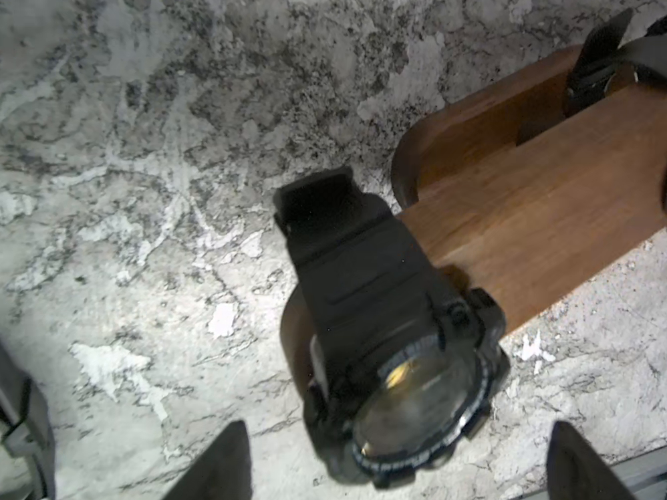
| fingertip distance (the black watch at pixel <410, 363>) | 17 mm. |
